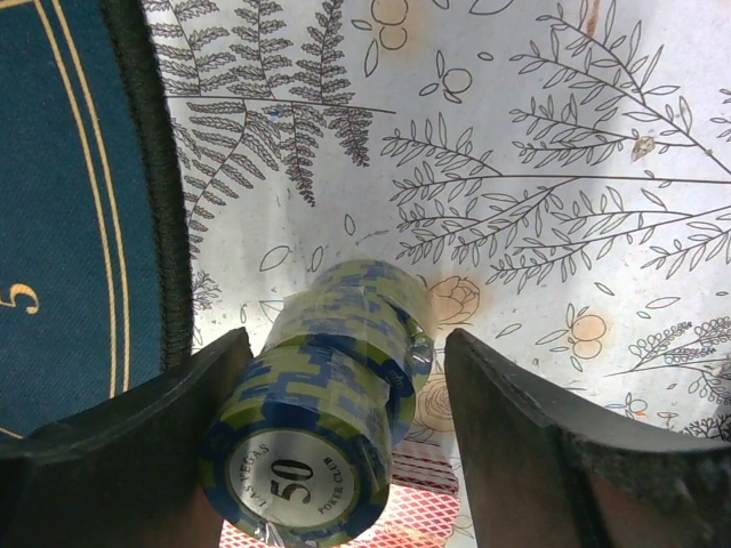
**Question:** In terms of depth, which comes first from the camera: the surface at (495, 458) or the surface at (57, 99)?
A: the surface at (495, 458)
B: the surface at (57, 99)
**Answer:** A

**Question:** Could you check which is nearer to the camera, the surface at (46, 172) or the surface at (138, 389)?
A: the surface at (46, 172)
B: the surface at (138, 389)
**Answer:** B

**Question:** camera to the surface at (621, 265) distance pls
A: 8 centimetres
B: 15 centimetres
**Answer:** B

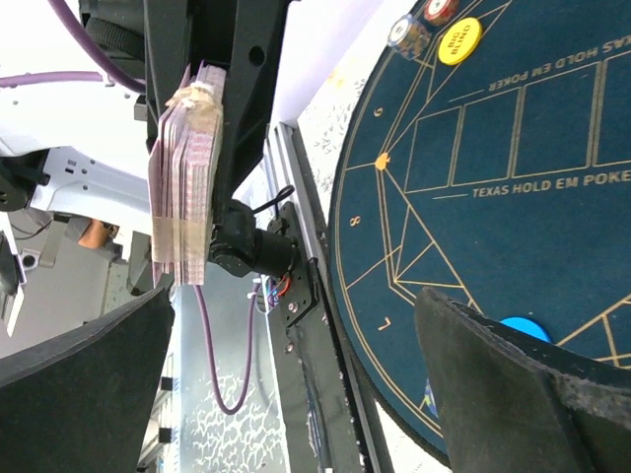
**Question:** In terms of depth, which comes first from the camera: the surface at (304, 221) or the surface at (475, 270)?
A: the surface at (475, 270)
B: the surface at (304, 221)
**Answer:** A

**Question:** Could you check which is nearer to the camera, the surface at (164, 63) or the surface at (514, 78)?
A: the surface at (514, 78)
B: the surface at (164, 63)
**Answer:** B

**Question:** camera to the surface at (142, 381) distance pls
A: 12 centimetres
B: 24 centimetres
C: 51 centimetres
**Answer:** A

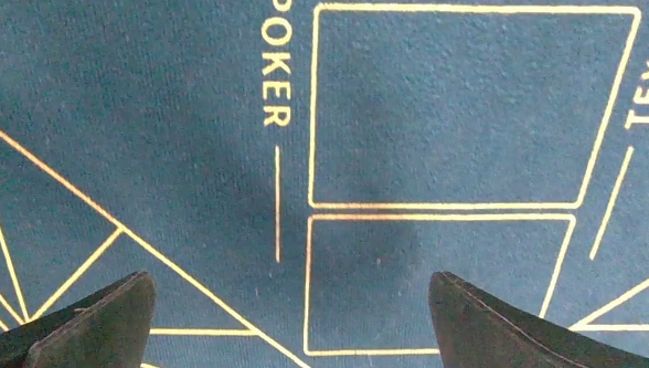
**Question:** In terms of depth, which comes first from the camera: the surface at (298, 116) or the surface at (197, 340)?
A: the surface at (197, 340)
B: the surface at (298, 116)
**Answer:** B

**Question:** Could you check which is nearer to the camera, the surface at (327, 244) or the surface at (191, 2)?
A: the surface at (191, 2)
B: the surface at (327, 244)
**Answer:** A

**Question:** camera to the surface at (282, 322) distance pls
A: 9 centimetres
B: 17 centimetres
C: 34 centimetres
**Answer:** B

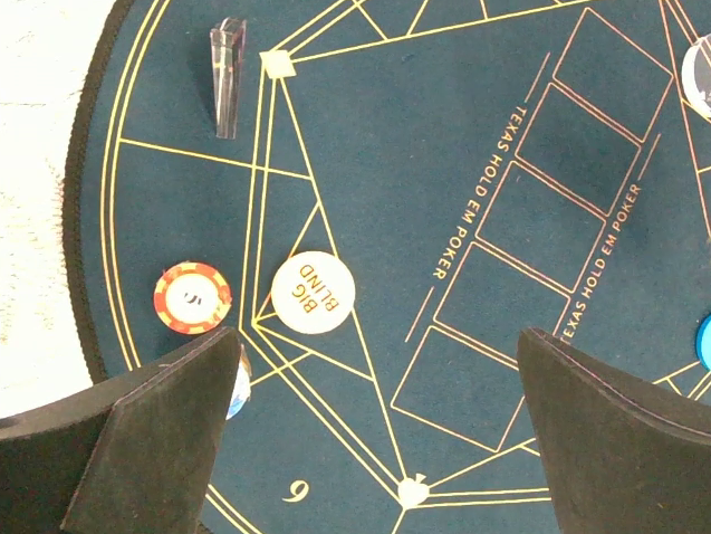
**Question:** In terms of depth, which comes first from the camera: the surface at (575, 200) or the surface at (652, 400)?
A: the surface at (652, 400)
B: the surface at (575, 200)
**Answer:** A

**Question:** Could you check which is nearer to the camera, the surface at (425, 392) or the surface at (547, 400)?
A: the surface at (425, 392)
B: the surface at (547, 400)
**Answer:** B

**Question:** camera to the surface at (591, 181) distance pls
A: 34 centimetres
B: 11 centimetres
C: 20 centimetres
D: 7 centimetres
**Answer:** A

